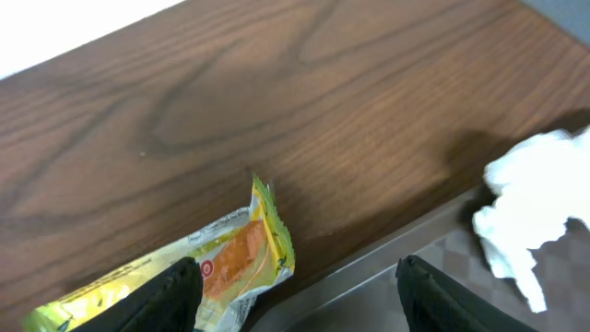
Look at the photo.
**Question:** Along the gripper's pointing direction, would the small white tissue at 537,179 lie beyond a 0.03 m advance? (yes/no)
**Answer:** yes

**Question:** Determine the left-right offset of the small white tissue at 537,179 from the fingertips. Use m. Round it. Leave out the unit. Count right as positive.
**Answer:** +0.11

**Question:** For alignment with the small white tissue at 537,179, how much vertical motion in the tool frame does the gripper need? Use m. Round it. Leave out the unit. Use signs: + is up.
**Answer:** +0.01

